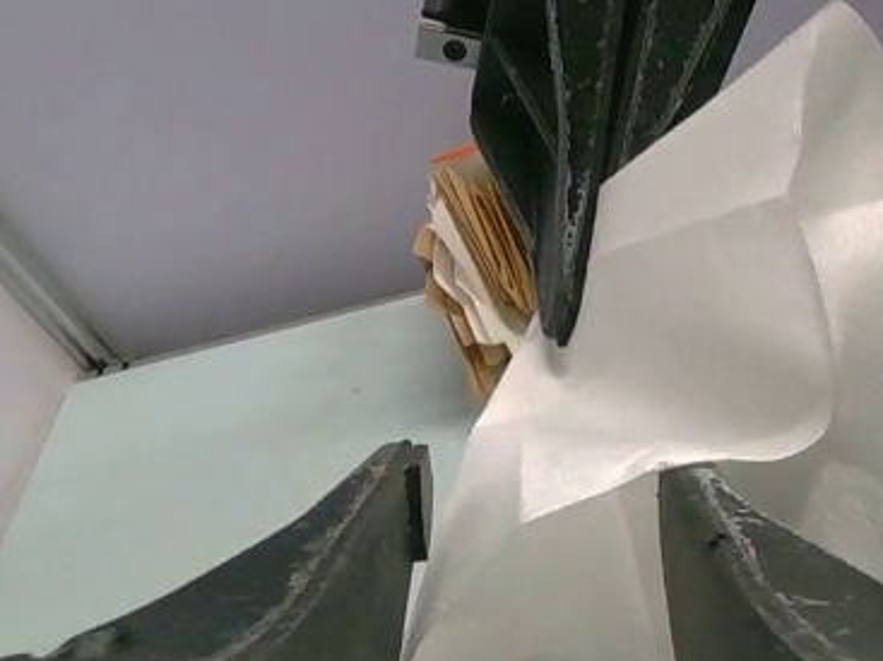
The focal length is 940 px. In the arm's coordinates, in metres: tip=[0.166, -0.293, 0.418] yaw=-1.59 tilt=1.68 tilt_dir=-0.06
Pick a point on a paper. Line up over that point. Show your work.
Paper: at (569, 609)
Going straight down, the gripper lands at: (549, 490)
Error right in the picture ≈ -0.002 m
Error up in the picture ≈ -0.013 m
Picture right, in the arm's axes = (cos(yaw), sin(yaw)) = (cos(-1.59), sin(-1.59)) = (-0.019, -1.000)
Picture up, in the arm's axes = (-sin(yaw), cos(yaw)) = (1.000, -0.019)
Move = error right × picture right + error up × picture up = -0.002 × (-0.019, -1.000) + (-0.013) × (1.000, -0.019) = (-0.013, 0.002) m
New position = tip + move = (0.166, -0.293) + (-0.013, 0.002) = (0.153, -0.291) m
Distance to move = √((-0.013)² + 0.002²) = 0.013 m
Lined up before the move (within 0.02 m)? 0.013 < 0.02, so yes
